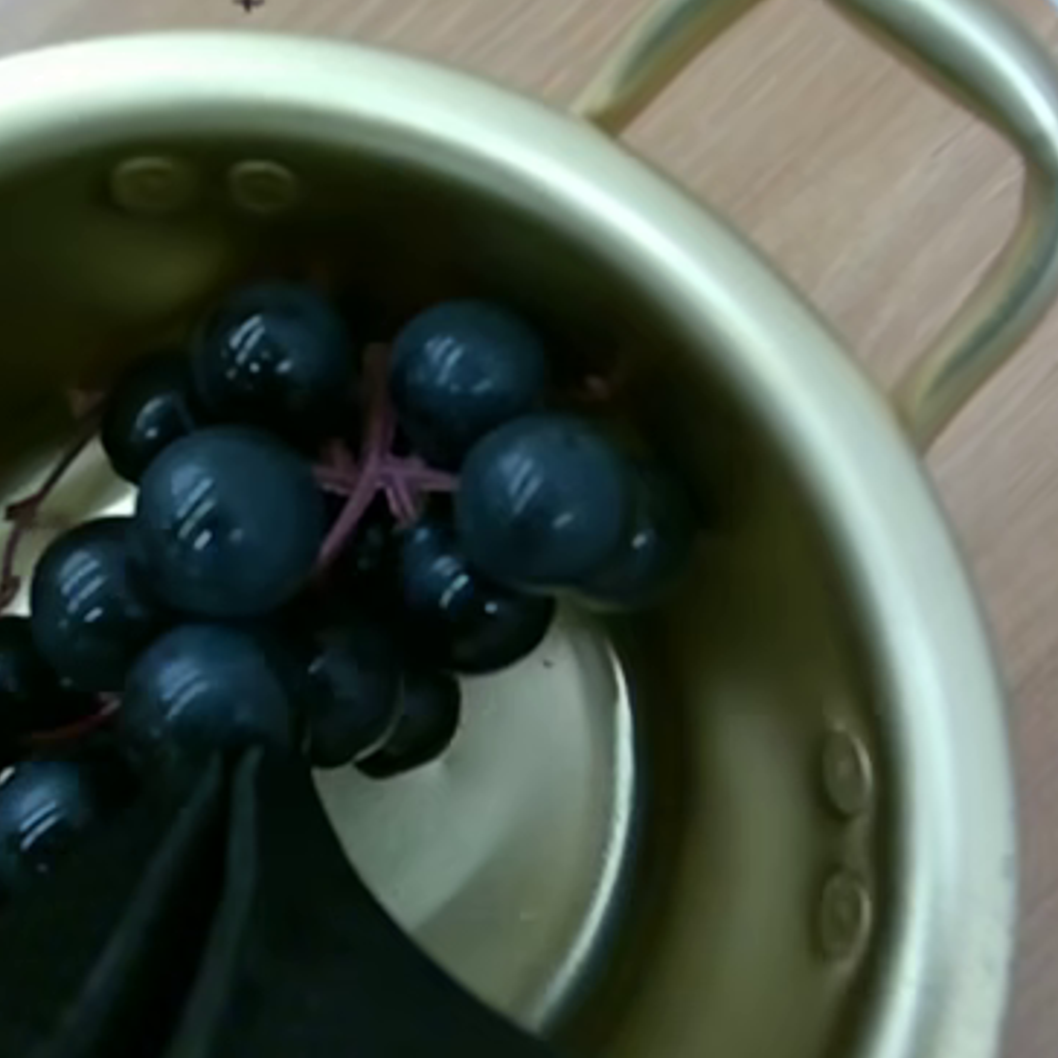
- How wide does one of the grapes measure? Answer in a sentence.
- It measures about 2.1 centimetres.
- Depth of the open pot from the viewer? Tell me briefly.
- Somewhere near 12.4 centimetres.
